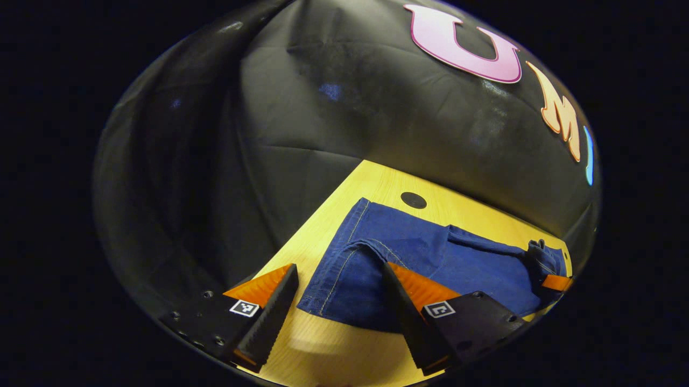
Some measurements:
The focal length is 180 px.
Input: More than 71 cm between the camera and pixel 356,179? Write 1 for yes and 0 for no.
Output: 0
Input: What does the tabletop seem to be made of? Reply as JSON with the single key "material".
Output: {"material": "wood"}
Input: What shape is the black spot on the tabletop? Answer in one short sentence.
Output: The black spot on the tabletop is round.
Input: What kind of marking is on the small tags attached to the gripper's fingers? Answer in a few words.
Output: Black and white square code markers
